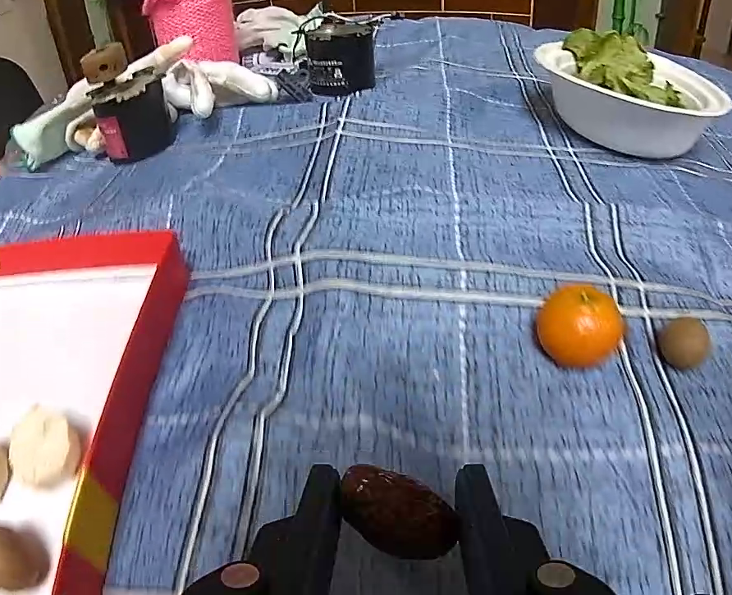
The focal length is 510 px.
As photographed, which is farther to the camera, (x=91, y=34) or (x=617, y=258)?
(x=91, y=34)

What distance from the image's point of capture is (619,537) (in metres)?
0.133

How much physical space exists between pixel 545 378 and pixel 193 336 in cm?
14.4

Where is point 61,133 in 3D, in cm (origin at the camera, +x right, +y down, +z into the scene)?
(-25.3, -14.2, 35.2)

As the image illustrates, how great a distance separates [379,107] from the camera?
362 millimetres

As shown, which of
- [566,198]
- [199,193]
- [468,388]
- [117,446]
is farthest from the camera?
[199,193]

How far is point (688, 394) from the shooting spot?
6.63 inches

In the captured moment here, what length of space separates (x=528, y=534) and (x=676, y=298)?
0.564 feet

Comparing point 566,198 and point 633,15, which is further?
point 633,15

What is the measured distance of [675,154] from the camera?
299 mm

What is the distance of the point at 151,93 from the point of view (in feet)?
1.072

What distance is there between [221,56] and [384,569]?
1.498 feet

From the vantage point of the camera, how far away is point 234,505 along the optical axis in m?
0.147

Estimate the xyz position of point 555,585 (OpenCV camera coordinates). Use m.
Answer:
(0.031, 0.047, 0.069)

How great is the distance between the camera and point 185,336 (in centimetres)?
20.9

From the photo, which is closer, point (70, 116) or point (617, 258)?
point (617, 258)

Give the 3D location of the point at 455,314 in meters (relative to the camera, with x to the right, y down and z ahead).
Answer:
(0.036, 0.007, 0.205)

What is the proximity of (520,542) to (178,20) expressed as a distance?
1.559 feet

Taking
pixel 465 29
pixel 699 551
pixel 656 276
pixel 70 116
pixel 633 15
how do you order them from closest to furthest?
pixel 699 551 < pixel 656 276 < pixel 70 116 < pixel 465 29 < pixel 633 15

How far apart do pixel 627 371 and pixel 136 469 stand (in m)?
0.192

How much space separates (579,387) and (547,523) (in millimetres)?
57

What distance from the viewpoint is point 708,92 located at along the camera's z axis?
0.975ft

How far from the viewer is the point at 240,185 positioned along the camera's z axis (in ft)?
0.970
